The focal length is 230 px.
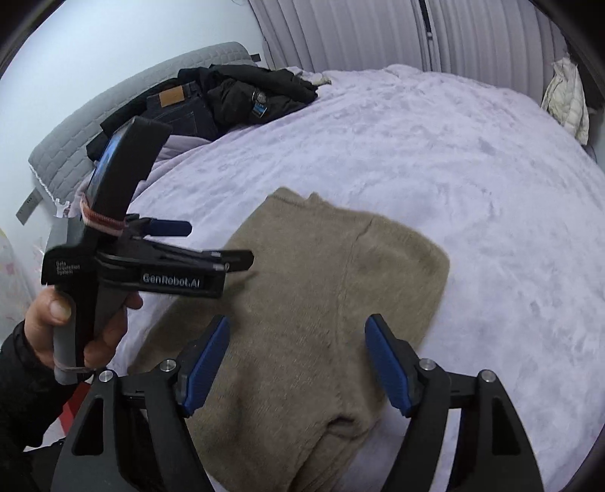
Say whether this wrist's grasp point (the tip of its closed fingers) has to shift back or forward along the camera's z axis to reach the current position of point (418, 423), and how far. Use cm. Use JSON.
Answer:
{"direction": "back", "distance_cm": 8.2}

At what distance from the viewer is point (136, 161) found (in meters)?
0.10

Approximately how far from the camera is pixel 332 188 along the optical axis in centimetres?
32.7

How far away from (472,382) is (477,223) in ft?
0.75

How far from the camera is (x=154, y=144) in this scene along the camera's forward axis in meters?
0.10

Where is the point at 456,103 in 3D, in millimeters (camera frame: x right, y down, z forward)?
(483, -468, 459)

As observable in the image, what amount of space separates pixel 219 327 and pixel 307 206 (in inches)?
8.19

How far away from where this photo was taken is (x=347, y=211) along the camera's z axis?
0.25 metres

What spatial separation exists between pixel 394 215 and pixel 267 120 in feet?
1.88

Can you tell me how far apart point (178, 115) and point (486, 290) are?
0.89 m

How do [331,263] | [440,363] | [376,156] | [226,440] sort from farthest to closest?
[376,156] > [331,263] > [440,363] > [226,440]

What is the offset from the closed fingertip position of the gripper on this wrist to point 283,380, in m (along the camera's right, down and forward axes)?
(-0.010, 0.040, 0.002)

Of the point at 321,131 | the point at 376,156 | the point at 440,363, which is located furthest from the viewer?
the point at 321,131

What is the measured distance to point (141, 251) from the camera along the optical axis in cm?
11.7

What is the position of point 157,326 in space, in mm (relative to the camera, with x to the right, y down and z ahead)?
(-128, 63, 181)

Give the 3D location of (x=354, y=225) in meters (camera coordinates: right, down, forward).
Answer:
(0.058, -0.033, 0.227)

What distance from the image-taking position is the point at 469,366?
0.407 ft

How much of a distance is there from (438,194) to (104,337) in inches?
15.45

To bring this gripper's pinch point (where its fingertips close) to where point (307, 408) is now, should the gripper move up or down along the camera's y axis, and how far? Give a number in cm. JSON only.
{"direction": "down", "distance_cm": 5.0}

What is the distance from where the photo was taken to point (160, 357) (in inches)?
6.48

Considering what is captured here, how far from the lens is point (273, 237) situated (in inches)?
9.66

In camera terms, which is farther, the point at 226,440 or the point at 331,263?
the point at 331,263

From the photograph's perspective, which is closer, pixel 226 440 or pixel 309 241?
pixel 226 440

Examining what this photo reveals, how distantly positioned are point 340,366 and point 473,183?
311 mm

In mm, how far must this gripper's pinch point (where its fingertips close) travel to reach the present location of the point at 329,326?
29

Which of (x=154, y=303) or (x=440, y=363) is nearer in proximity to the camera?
(x=440, y=363)

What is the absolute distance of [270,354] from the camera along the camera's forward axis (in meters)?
0.15
